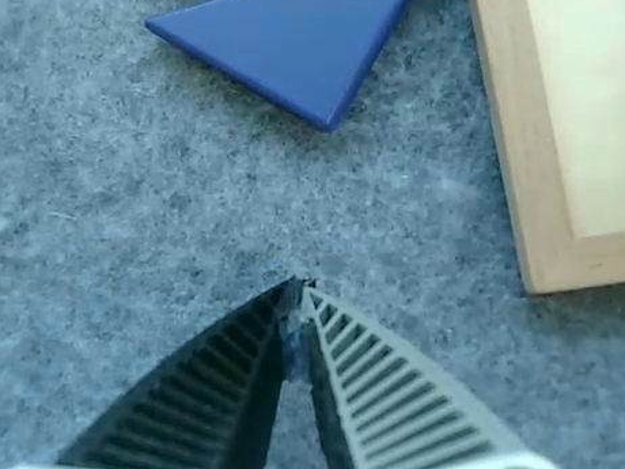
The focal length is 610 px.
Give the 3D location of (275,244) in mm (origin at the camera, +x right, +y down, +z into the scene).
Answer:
(-8, 2, 135)

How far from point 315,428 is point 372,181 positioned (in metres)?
0.054

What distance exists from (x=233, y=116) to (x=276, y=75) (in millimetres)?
16

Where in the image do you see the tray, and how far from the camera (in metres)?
(529, 154), 0.121 metres

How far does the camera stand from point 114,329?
0.139 meters

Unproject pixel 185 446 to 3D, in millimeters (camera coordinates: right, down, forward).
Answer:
(-18, 29, 87)

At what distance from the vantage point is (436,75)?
0.131 metres

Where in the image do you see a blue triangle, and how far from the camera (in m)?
(305, 33), 0.125 m

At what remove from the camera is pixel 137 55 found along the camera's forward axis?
14.0 centimetres

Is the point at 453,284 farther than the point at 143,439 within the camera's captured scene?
Yes

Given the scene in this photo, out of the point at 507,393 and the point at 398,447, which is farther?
the point at 507,393

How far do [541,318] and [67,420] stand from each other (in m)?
0.105

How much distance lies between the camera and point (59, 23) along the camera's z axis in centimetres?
14.2

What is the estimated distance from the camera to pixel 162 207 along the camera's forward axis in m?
0.138

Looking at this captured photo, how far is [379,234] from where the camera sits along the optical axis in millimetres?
132

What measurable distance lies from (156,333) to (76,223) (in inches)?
1.22

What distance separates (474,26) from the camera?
0.125 m

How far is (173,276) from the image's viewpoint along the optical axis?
0.138 m
